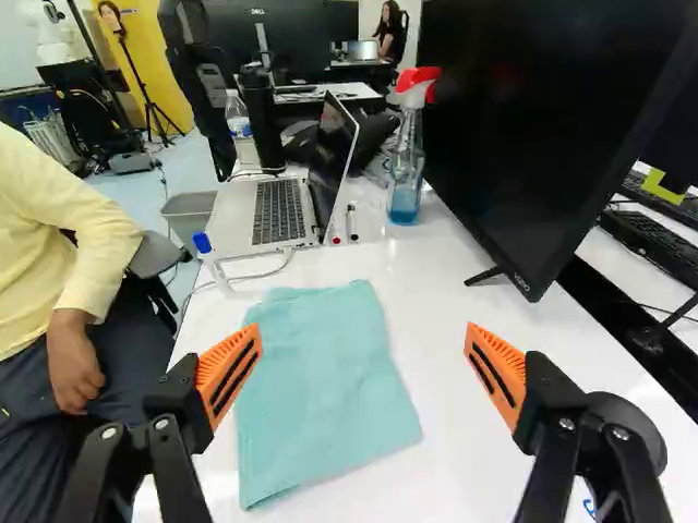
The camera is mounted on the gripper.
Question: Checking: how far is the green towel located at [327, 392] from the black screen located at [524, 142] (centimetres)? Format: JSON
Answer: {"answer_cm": 38.0}

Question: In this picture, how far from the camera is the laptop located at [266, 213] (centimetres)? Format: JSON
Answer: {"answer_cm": 56.4}

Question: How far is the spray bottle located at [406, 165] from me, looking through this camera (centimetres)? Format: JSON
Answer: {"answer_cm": 49.2}

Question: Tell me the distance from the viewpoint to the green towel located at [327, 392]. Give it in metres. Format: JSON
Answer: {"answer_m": 0.291}

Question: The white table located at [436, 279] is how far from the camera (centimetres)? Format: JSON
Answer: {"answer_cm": 43.8}

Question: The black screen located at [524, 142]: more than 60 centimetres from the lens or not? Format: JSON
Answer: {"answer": false}

